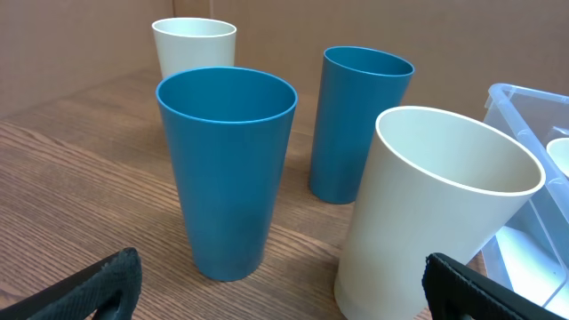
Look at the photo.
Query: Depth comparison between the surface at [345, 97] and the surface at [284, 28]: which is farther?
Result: the surface at [284, 28]
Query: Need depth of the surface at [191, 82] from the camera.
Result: 0.215 m
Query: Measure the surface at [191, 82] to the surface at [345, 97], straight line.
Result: 0.142 m
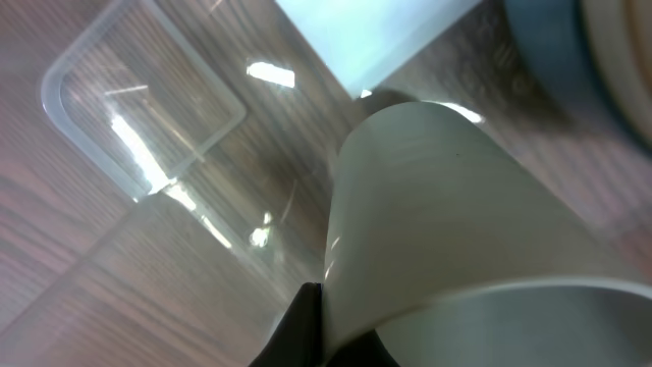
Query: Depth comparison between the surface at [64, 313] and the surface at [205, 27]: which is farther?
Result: the surface at [64, 313]
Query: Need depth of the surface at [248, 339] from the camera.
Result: 0.209 m
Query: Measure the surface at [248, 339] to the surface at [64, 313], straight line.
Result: 0.115 m
